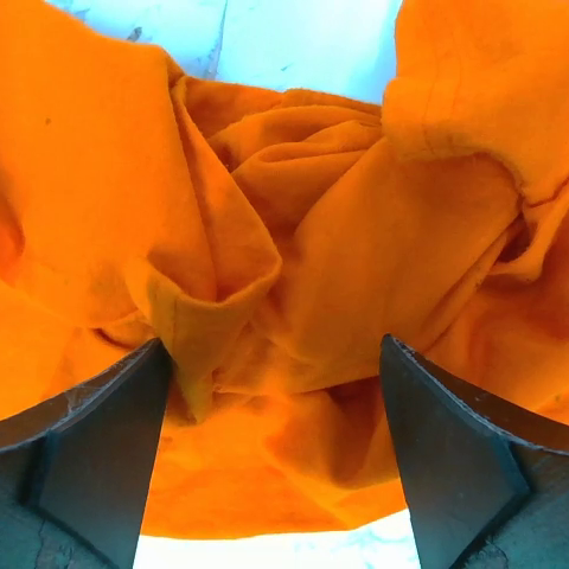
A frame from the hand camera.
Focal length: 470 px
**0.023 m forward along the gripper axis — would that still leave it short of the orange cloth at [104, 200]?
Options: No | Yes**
Yes

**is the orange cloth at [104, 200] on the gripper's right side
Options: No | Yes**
No

